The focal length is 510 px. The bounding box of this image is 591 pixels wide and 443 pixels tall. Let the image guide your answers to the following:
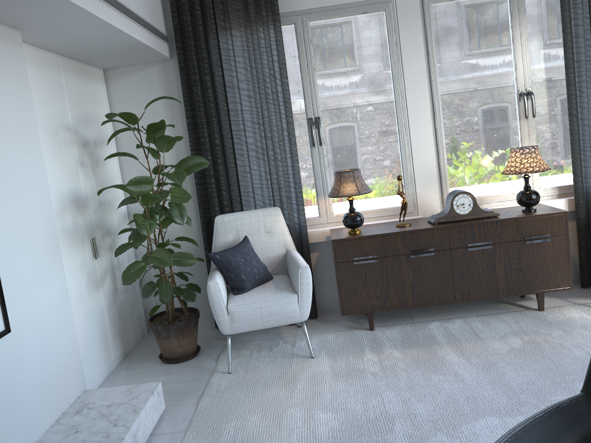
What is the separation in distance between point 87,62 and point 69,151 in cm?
67

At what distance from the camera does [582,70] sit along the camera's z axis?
3.25 meters

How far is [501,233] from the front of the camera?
3.04 m

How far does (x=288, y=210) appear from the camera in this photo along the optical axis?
3435mm

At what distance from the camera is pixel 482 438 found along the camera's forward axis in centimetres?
195

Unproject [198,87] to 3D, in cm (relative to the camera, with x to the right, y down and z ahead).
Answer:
(-64, -74, 335)

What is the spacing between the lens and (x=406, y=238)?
3067 millimetres

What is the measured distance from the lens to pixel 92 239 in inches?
118

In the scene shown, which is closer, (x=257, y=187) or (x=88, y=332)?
(x=88, y=332)

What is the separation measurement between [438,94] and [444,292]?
1.31m

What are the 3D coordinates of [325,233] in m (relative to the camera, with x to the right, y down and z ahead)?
(0.20, 0.22, 3.51)

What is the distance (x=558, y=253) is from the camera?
9.99 ft

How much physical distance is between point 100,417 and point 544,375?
78.9 inches

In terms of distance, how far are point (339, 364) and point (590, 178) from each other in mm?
2058

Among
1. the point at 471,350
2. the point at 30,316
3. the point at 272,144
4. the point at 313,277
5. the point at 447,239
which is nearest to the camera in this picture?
the point at 30,316

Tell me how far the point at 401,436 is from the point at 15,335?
1587mm

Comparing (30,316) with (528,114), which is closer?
(30,316)

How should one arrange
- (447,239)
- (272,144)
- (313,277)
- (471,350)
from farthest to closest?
(313,277) > (272,144) > (447,239) > (471,350)

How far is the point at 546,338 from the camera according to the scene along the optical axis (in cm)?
274

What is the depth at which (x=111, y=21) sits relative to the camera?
2.44m

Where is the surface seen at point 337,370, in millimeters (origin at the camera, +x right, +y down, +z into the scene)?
(223, 892, 2689)

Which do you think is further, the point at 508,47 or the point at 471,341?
the point at 508,47

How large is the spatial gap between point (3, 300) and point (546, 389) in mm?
2277
